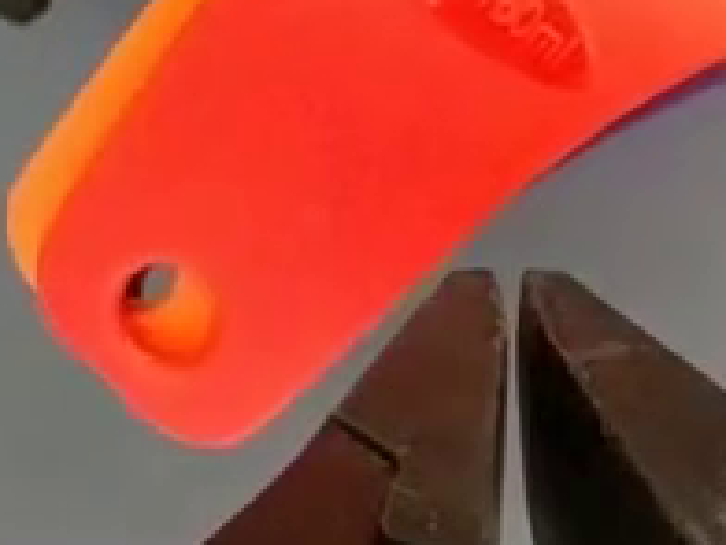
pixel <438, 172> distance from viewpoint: 11.3 centimeters
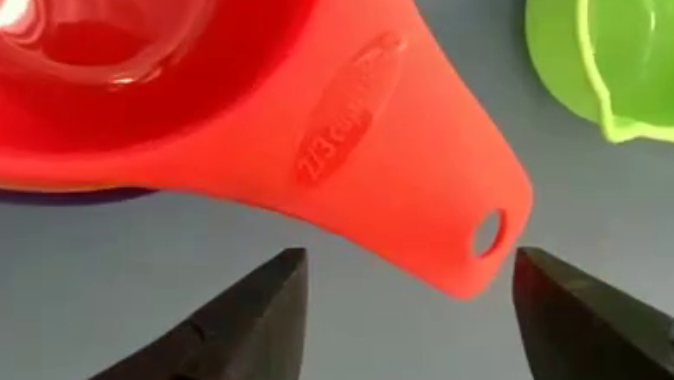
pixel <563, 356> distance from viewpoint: 8.4 centimeters
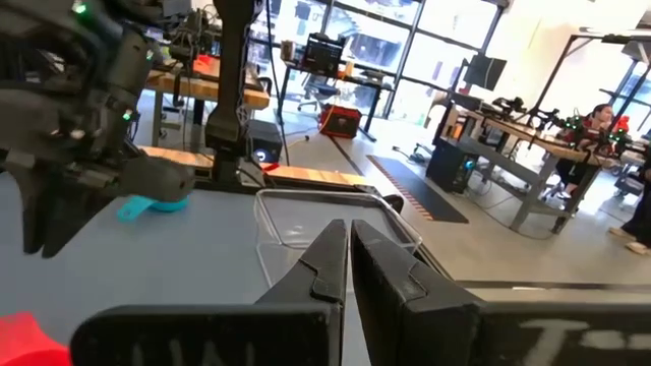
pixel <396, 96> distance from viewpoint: 504.1 centimeters
